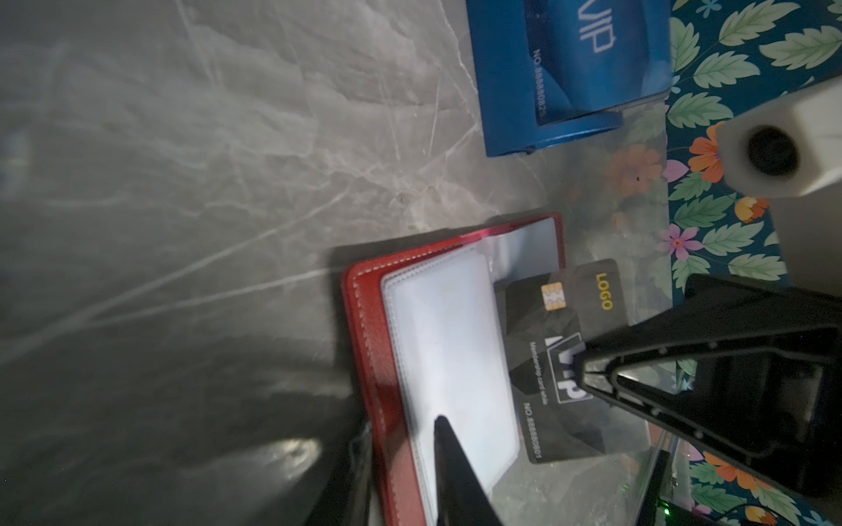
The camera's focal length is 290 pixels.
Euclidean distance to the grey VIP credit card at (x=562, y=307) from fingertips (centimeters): 8.4
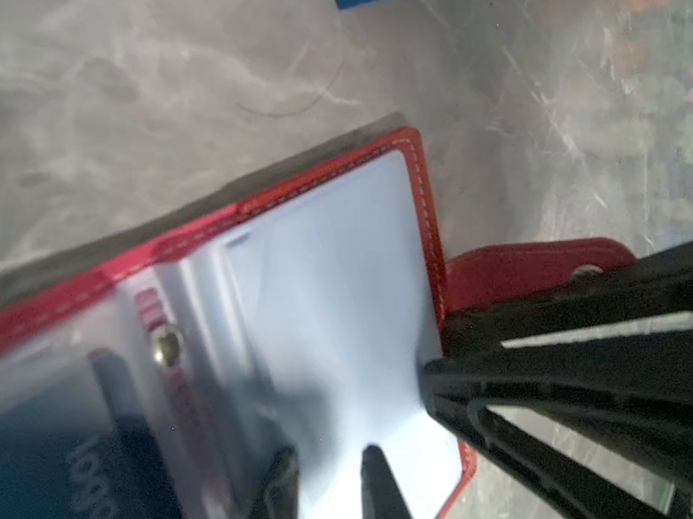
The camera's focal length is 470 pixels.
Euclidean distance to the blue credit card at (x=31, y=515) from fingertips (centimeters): 5.3
